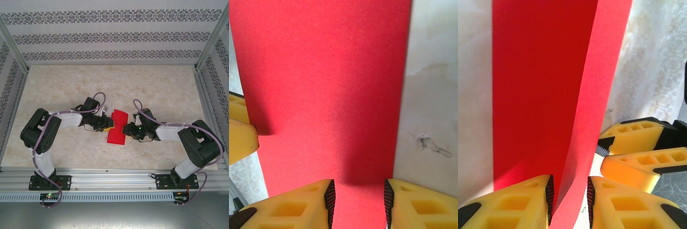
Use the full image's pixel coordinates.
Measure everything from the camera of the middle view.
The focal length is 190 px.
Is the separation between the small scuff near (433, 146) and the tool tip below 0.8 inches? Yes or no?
no
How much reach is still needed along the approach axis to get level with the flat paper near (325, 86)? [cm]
1.8 centimeters
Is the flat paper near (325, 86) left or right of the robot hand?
left
